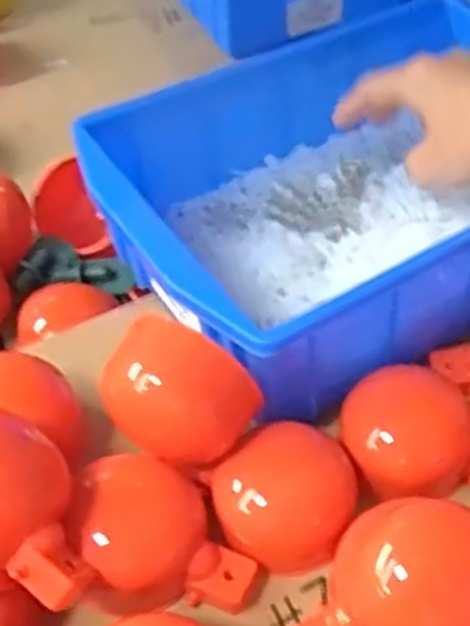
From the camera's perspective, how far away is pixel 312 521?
35.4cm

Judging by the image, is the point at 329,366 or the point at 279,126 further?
the point at 279,126

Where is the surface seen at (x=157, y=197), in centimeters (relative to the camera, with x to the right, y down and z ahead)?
(-4.1, -6.1, 48.5)

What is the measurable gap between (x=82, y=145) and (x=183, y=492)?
0.175m

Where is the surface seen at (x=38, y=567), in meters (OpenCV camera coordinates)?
(-0.070, 0.091, 0.311)

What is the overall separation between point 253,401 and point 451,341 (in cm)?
12.1

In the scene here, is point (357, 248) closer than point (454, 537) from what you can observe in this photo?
No

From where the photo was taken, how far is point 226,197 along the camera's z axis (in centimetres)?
49.3

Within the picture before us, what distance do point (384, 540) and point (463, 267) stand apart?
13.5 cm

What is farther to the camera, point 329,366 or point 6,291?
point 6,291

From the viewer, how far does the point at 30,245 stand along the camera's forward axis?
1.804 ft

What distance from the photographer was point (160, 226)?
1.251ft

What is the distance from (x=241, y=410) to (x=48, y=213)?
0.273m

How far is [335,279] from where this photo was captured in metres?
0.414

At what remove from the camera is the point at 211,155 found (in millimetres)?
497

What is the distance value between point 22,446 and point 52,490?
0.020 meters

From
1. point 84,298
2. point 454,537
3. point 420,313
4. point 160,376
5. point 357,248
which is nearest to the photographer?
point 454,537

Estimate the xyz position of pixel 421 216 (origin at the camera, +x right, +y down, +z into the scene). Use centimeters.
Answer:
(9.5, -4.9, 44.3)

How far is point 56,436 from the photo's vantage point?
1.256 ft

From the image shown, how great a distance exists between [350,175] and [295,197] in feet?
0.129

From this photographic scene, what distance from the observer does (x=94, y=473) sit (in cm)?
35.9

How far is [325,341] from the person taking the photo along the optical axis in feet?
1.174

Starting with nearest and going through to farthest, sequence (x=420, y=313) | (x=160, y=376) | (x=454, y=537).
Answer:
1. (x=454, y=537)
2. (x=160, y=376)
3. (x=420, y=313)
